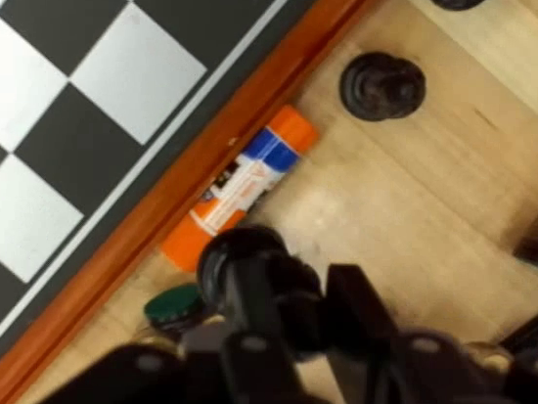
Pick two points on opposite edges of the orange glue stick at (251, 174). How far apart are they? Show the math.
True span ≈ 7.9 cm
Opposite edges: (172, 260), (304, 118)
Span in pixels = sqrt((304 - 172)^2 + (260 - 118)^2) = 194 px
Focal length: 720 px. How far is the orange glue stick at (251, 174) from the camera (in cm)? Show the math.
Depth = focal length * true span / span in pixels = 720 * 7.9 / 194 = 29.3 cm
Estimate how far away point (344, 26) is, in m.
0.281
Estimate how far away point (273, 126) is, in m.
0.289
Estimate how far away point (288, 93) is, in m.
0.289
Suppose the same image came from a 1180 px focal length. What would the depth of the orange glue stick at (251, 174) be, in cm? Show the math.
Depth = focal length * true span / span in pixels = 1180 * 7.9 / 194 = 48.1 cm
